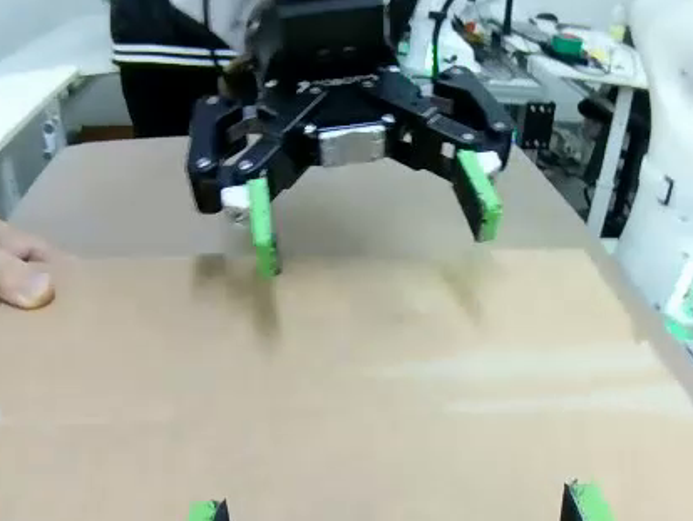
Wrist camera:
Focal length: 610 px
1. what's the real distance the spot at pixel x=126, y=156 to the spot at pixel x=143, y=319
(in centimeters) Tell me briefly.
Somewhere around 48.8 centimeters.
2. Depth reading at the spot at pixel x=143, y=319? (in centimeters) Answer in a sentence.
The spot at pixel x=143, y=319 sits about 26.3 centimeters away.
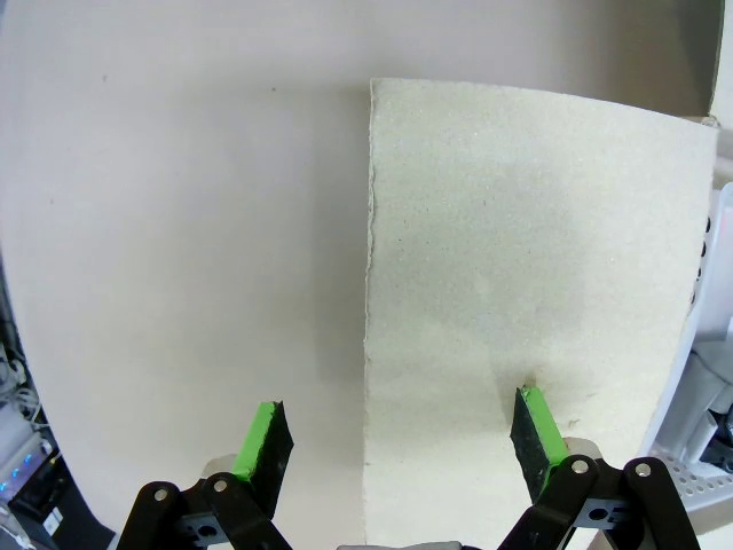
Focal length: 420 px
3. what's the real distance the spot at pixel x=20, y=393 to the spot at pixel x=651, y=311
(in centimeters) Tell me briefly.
Somewhere around 214.0 centimeters.
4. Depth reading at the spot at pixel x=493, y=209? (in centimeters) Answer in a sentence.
The spot at pixel x=493, y=209 sits about 11.3 centimeters away.
